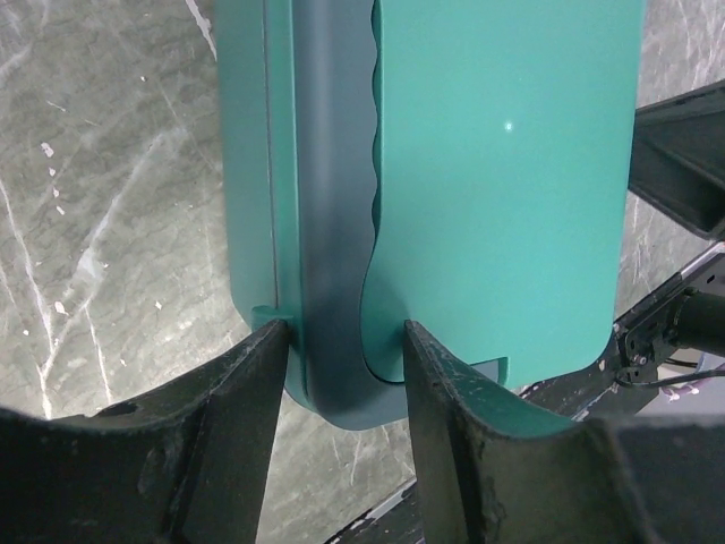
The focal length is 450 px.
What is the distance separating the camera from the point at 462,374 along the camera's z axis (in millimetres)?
96

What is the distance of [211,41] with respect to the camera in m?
0.247

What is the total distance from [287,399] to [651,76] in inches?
17.38

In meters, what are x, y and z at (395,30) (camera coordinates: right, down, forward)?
(0.010, -0.072, 0.130)

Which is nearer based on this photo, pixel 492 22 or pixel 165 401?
pixel 165 401

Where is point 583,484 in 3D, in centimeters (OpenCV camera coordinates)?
(1.9, 1.8, 3.7)

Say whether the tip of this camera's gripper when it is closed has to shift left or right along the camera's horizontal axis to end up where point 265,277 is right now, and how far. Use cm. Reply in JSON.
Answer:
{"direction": "left", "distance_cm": 3.6}

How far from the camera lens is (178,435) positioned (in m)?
0.063

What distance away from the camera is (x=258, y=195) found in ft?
0.534

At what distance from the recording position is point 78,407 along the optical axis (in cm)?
24.9

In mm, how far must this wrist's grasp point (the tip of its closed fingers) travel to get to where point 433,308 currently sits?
25

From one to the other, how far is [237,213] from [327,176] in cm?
8.8

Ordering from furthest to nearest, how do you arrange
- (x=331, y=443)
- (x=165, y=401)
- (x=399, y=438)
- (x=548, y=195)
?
(x=399, y=438) > (x=331, y=443) > (x=548, y=195) > (x=165, y=401)

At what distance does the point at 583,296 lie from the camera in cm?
18.9

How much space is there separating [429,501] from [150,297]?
0.705 feet

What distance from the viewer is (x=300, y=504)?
325mm

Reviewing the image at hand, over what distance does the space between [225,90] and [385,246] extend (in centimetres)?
12.6

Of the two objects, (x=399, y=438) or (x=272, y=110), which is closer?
(x=272, y=110)

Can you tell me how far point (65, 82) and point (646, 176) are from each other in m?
0.294

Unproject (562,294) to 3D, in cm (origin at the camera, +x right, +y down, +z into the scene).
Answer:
(8.3, 0.8, 18.2)

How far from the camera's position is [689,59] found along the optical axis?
1.437 ft

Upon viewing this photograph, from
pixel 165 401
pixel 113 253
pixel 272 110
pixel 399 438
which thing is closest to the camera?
pixel 165 401

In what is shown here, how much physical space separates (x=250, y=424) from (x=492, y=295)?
0.330 ft

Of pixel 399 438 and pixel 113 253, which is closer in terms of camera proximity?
pixel 113 253

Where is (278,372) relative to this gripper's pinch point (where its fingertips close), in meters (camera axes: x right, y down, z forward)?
(-0.026, 0.011, -0.015)

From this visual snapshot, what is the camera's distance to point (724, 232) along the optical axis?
0.203 m

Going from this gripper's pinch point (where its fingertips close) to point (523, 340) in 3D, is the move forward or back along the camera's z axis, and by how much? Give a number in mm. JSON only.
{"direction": "forward", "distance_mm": 27}
